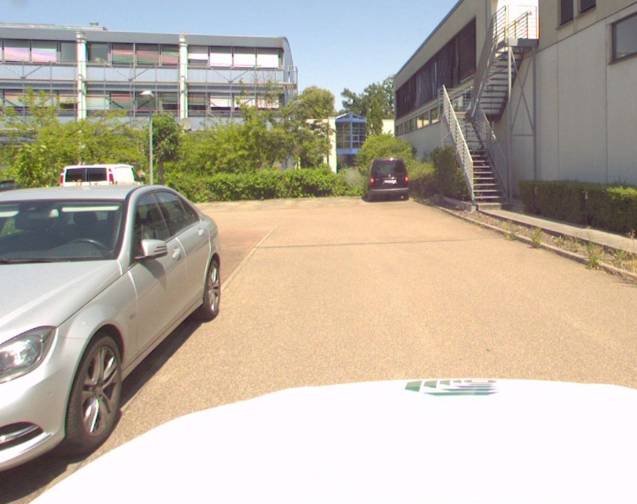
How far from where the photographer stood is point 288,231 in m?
15.3

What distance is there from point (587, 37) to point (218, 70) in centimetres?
2946

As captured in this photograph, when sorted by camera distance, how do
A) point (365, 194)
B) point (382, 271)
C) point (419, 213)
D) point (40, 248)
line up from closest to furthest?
1. point (40, 248)
2. point (382, 271)
3. point (419, 213)
4. point (365, 194)

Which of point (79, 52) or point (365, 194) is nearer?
point (365, 194)

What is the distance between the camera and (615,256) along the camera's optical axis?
8237 mm

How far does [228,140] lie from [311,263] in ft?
66.8

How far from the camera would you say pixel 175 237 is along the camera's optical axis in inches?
212

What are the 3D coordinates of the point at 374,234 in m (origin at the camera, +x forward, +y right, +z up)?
(13.39, 1.41, 0.42)

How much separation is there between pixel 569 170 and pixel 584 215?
3512 millimetres

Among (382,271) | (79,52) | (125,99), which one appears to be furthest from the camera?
(125,99)

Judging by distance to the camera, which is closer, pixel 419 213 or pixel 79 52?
pixel 419 213

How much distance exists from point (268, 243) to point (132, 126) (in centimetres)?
2145

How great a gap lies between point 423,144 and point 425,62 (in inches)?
212

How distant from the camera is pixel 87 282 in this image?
384 cm

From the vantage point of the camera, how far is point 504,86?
18.8 m

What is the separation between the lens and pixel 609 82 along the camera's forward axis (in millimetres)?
11858

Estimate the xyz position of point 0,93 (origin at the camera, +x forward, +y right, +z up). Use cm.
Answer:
(3888, -1889, 987)

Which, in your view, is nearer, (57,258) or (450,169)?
(57,258)

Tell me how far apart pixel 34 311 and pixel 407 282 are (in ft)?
16.3

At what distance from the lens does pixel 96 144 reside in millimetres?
31996

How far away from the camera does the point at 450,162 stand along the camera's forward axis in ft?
62.2

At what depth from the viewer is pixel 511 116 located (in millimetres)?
16360

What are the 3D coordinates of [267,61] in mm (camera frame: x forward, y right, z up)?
(38282, -3217, 12663)
